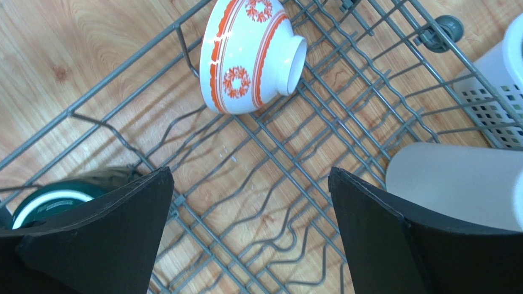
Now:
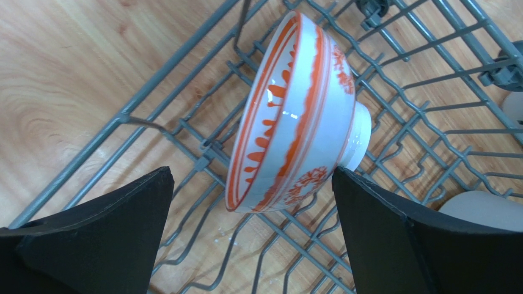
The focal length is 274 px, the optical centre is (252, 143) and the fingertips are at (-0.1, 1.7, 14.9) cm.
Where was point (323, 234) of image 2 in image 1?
[303, 161]
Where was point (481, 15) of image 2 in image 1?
out of view
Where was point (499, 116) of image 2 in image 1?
[434, 74]
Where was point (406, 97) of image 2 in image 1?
[374, 66]
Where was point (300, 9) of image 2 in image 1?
out of view
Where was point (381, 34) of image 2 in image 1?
[353, 14]
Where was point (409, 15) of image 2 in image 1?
out of view
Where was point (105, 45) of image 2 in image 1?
[160, 8]
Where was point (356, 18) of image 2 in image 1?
[337, 4]
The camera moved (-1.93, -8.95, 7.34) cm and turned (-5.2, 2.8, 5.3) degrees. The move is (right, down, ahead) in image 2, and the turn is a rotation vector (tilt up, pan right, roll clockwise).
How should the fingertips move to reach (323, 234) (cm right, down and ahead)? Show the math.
In image 1: (303, 161)
Lens distortion: small
With the camera's turn undone = (303, 161) rotated by (5.2, -2.8, -5.3) degrees = (290, 132)
Shift in y = 132 - 234 = -102 px
Pixels from centre = 132 - 143 = -11 px
Depth = (focal length * move down - pixels from centre * move ahead) / shift = (274 * (-8.95) - (-11) * 7.34) / (-102) = (-2452.3 - (-80.74)) / (-102) = -2371.56 / (-102) = 23.3 cm
Right of the camera = (x - centre x) * depth / focal length = (323 - 252) * 23.3 / 274 = 6.0 cm
Down from the camera = (y - centre y) * depth / focal length = (234 - 143) * 23.3 / 274 = 7.7 cm
From the fingertips = (right, down, depth) - fingertips = (6.0, 7.7, 23.3) - (-0.1, 1.7, 14.9) = (6.1, 6.0, 8.4) cm
If I closed now, would that point be between the fingertips? no
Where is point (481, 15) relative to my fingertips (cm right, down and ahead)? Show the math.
In image 1: out of view, so can't triangulate
Estimated depth: about 14.7 cm
Right of the camera: about 12.5 cm
Down from the camera: about -7.0 cm
From the fingertips = (right, down, depth) - fingertips = (12.5, -7.0, 14.7) - (-0.1, 1.7, 14.9) = (12.6, -8.7, -0.2) cm
If I closed now, would that point be between the fingertips? no
